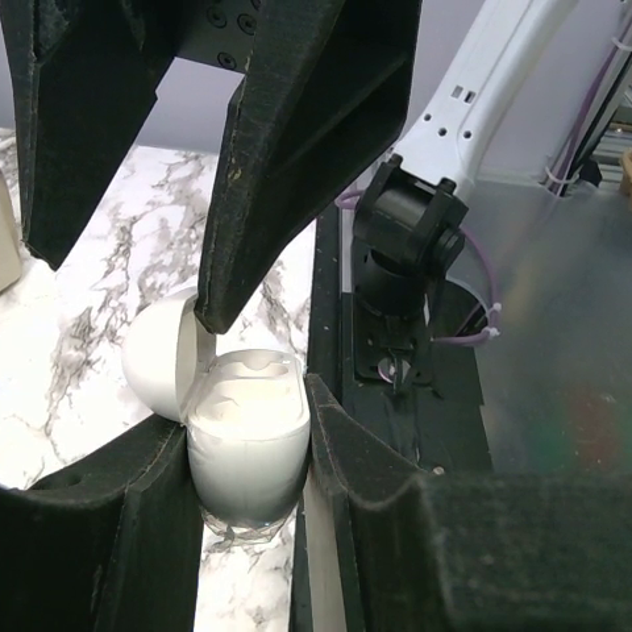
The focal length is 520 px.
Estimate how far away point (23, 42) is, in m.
0.114
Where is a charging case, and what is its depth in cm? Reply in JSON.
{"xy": [238, 400], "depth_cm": 10.4}
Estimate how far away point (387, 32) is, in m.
0.119
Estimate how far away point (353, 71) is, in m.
0.121
